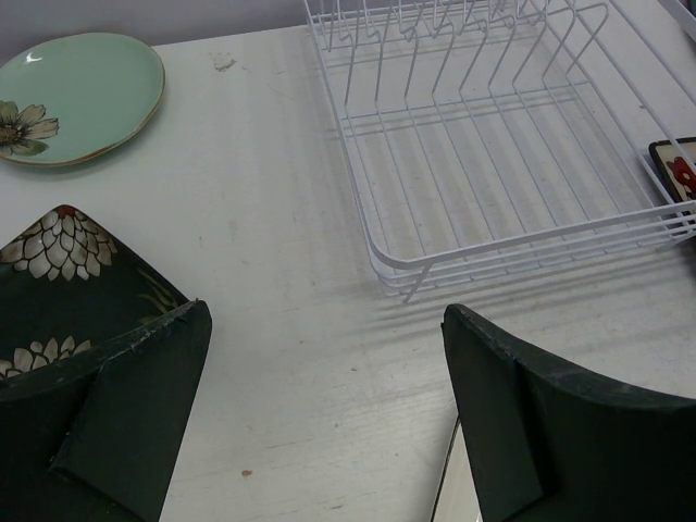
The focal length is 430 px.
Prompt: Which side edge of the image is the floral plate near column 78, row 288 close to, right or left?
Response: left

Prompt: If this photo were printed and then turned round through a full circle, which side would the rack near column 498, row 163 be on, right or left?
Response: right

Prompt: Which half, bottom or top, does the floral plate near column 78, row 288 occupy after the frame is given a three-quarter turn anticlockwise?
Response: top

